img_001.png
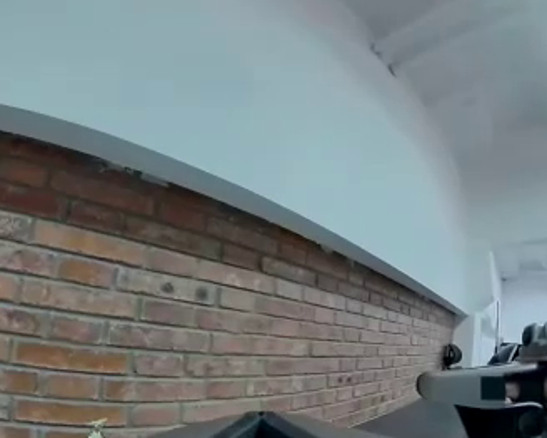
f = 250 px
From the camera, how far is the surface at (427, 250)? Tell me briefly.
Depth: 1.240 m.

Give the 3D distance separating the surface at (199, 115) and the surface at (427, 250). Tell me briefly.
1.255 m

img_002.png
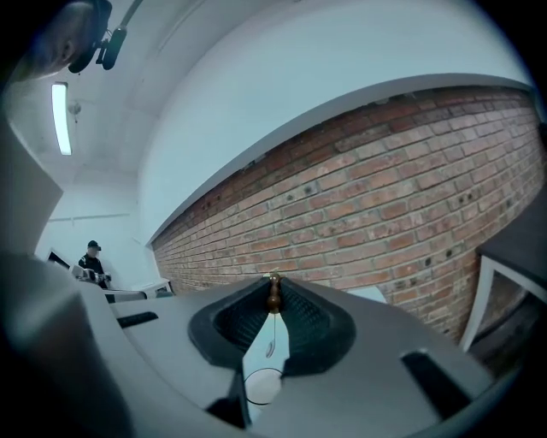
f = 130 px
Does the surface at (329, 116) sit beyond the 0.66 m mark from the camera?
No.

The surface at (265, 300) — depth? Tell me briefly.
0.094 m or so.

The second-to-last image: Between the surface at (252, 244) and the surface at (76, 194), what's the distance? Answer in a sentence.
My estimate is 0.443 m.

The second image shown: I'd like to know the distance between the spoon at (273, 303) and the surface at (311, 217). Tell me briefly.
Roughly 0.441 m.

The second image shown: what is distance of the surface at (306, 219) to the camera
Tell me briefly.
0.513 m or so.

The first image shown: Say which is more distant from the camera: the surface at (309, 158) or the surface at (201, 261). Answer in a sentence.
The surface at (309, 158), it's more distant.

